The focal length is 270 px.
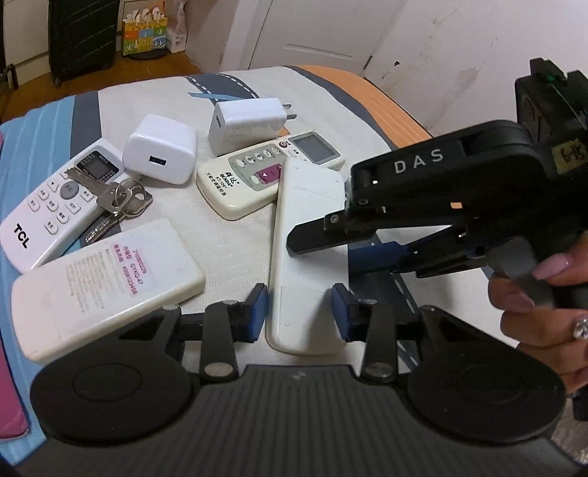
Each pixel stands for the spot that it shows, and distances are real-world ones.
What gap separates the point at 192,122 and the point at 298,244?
0.17m

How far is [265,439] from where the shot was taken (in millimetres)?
40

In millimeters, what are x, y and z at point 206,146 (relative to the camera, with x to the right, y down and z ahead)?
(-82, -73, 229)

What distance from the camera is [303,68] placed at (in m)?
0.44

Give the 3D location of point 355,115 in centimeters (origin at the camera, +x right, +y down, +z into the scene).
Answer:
(8.1, -15.7, 35.3)

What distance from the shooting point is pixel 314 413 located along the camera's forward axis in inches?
1.88

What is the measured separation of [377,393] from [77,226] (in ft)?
0.61

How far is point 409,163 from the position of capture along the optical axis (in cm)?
9.7

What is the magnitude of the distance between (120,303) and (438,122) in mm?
1678

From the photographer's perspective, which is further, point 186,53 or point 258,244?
point 186,53

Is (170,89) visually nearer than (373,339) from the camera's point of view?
No

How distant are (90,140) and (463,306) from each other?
1.266 ft

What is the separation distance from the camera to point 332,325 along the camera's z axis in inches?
6.12

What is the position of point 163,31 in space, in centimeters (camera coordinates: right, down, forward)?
(-73.0, -107.4, 106.9)

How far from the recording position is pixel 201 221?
18.4cm

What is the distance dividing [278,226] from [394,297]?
106 millimetres

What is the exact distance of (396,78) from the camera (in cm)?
144.3

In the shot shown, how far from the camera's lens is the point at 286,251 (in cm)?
16.6

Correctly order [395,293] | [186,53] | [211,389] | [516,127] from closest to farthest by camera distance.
[211,389]
[516,127]
[395,293]
[186,53]

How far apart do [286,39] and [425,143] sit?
1314 millimetres

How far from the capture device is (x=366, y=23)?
3.902ft

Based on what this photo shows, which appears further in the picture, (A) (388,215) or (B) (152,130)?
(B) (152,130)

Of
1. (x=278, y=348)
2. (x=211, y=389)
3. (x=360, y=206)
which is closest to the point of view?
(x=211, y=389)
